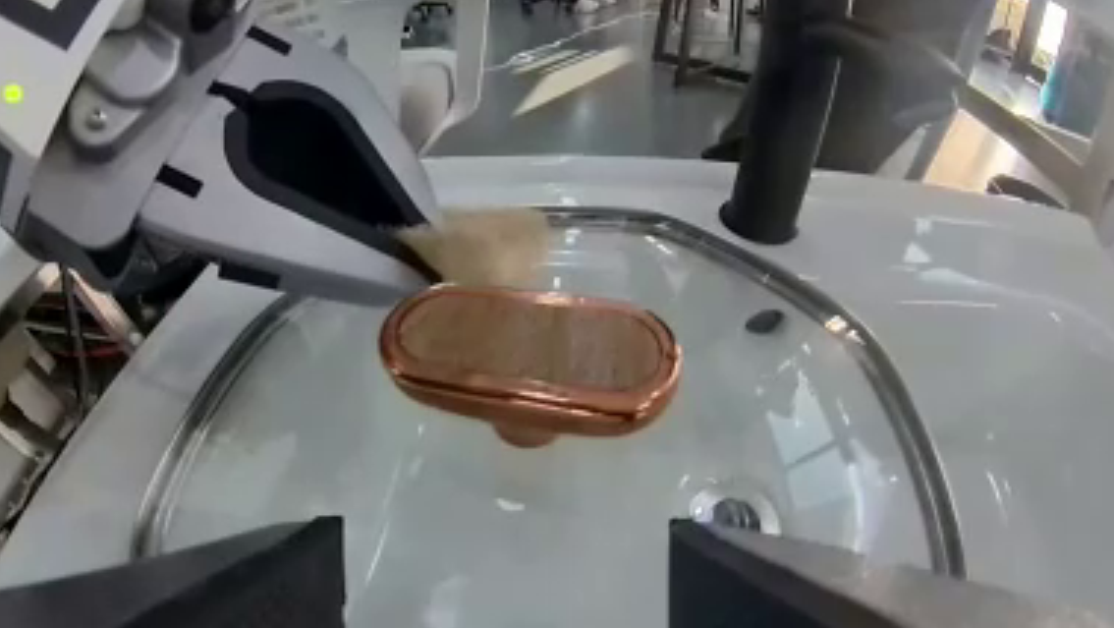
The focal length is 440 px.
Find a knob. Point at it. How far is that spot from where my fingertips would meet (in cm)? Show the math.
Where the fingertips would meet: pixel (475, 507), depth ≈ 10.7 cm
Knob: pixel (526, 361), depth ≈ 10.4 cm
Forward = object depth - fingertip depth = 10.4 - 10.7 = -0.3 cm
Right of the fingertips ≈ 1.3 cm
Down from the fingertips ≈ -3.8 cm
Distance = √(forward² + right² + down²) = √((-0.3)² + 1.3² + (-3.8)²) = 4.0 cm
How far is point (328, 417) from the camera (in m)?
0.19
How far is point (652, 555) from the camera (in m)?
0.14
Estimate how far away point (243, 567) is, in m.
0.06
